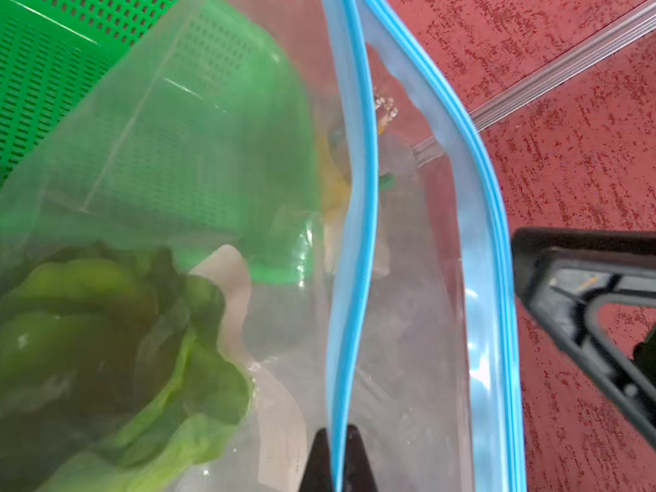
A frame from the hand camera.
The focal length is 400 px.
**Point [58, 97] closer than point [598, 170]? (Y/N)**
Y

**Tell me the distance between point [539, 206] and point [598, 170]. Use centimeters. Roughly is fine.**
About 11 cm

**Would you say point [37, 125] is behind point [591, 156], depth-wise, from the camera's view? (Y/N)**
N

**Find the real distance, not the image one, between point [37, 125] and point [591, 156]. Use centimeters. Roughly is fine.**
About 79 cm

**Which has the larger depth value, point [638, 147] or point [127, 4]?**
Point [638, 147]

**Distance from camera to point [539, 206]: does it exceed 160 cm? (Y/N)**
N

